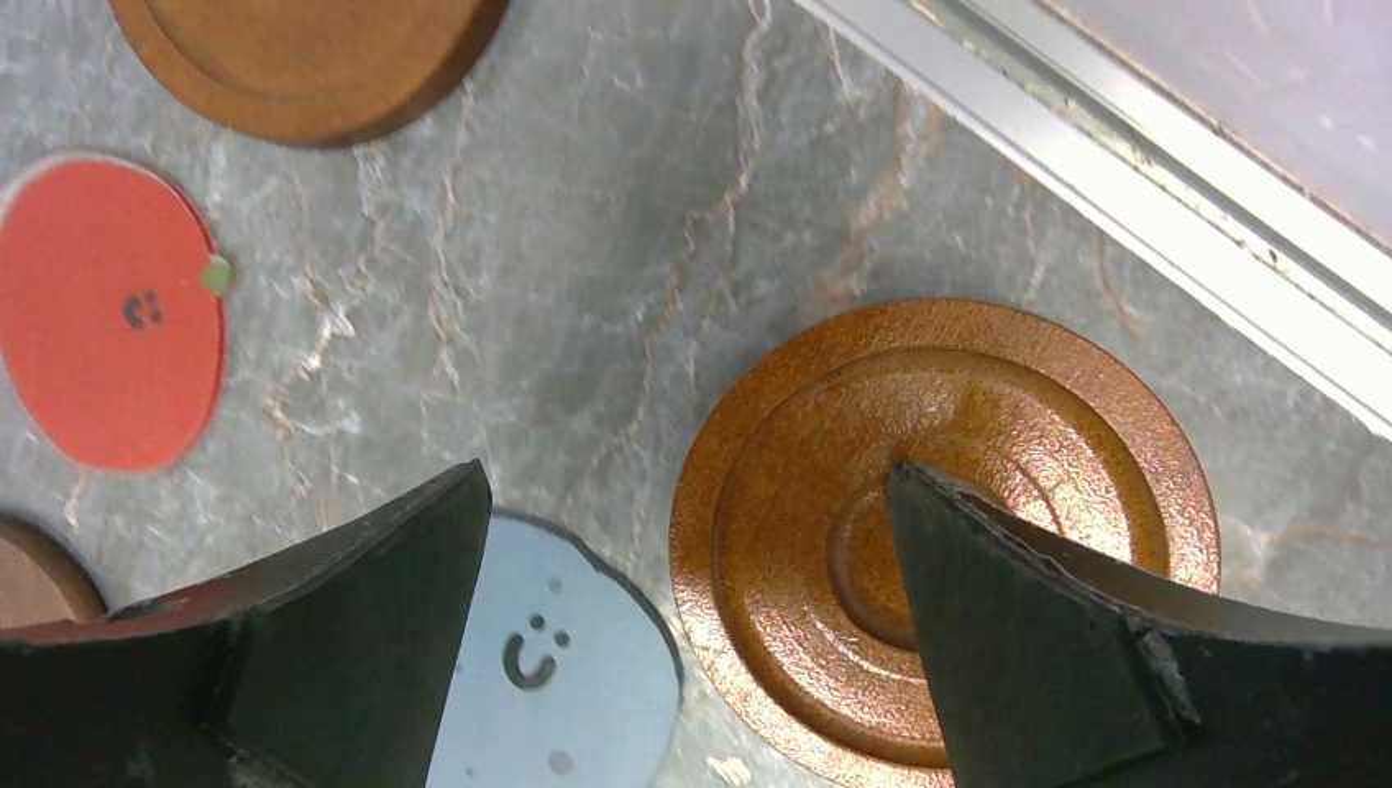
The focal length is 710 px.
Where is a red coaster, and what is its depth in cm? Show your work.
Pixel: (109, 311)
Opposite edges: (111, 158), (111, 468)
Size in pixels = 468 - 158 = 310 px
Actual size ≈ 8.6 cm
Depth = focal length * actual size / size in pixels = 710 * 8.6 / 310 = 19.7 cm
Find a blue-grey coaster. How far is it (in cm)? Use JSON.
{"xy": [563, 701], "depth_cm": 17.9}
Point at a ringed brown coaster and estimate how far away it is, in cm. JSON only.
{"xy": [959, 386], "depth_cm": 14.4}
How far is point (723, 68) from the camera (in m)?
0.155
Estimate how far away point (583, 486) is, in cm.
17.3
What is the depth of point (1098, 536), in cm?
14.3
